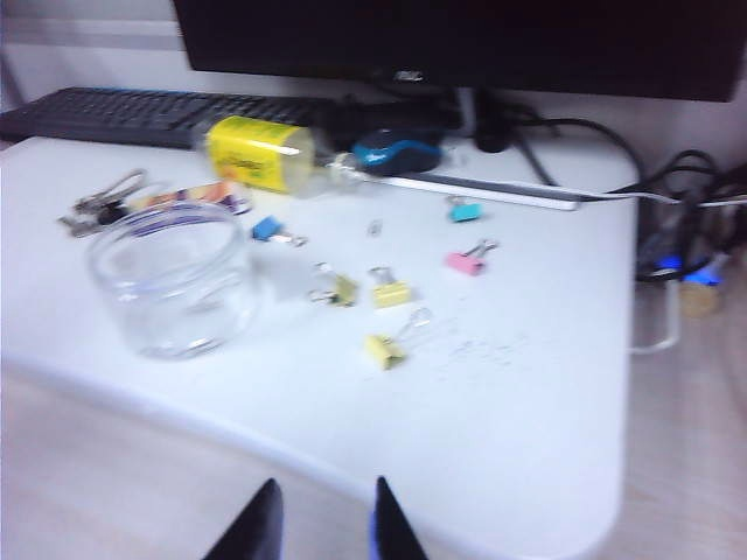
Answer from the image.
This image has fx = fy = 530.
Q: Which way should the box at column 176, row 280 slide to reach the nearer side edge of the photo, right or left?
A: left
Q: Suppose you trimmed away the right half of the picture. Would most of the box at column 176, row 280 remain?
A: yes
